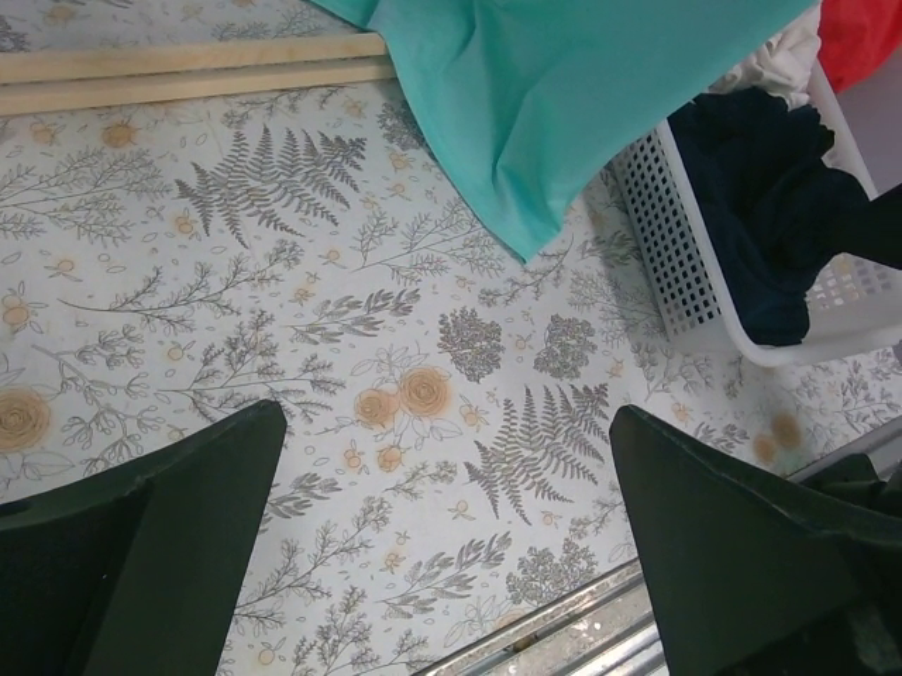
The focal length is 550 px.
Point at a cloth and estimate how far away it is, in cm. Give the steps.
Location: (765, 189)
Opposite edges: (709, 233), (857, 180)
Size in pixels = sqrt((857 - 709)^2 + (233 - 180)^2) = 157 px
Actual size ≈ 12.9 cm
Distance = focal length * actual size / size in pixels = 550 * 12.9 / 157 = 45.2 cm
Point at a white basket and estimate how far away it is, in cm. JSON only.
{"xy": [856, 295], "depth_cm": 55.7}
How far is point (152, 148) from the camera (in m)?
0.399
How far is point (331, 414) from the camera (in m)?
0.394
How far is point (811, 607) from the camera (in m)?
0.068
